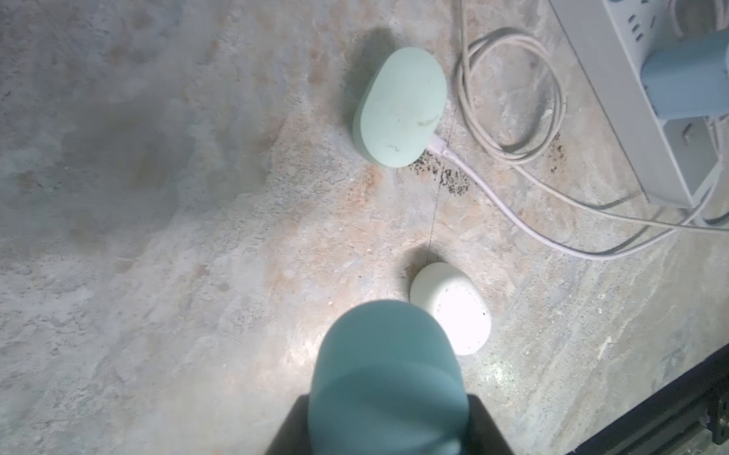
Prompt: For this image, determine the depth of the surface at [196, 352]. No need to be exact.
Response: 18 centimeters, roughly.

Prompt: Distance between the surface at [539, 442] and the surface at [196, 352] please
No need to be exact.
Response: Roughly 29 centimeters.

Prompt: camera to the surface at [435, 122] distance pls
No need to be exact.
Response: Somewhere near 17 centimeters.

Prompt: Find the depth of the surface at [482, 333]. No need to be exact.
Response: The camera is 19 centimeters from the surface at [482, 333].

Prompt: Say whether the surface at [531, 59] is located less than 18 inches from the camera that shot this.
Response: Yes

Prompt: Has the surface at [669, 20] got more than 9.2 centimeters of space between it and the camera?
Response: Yes

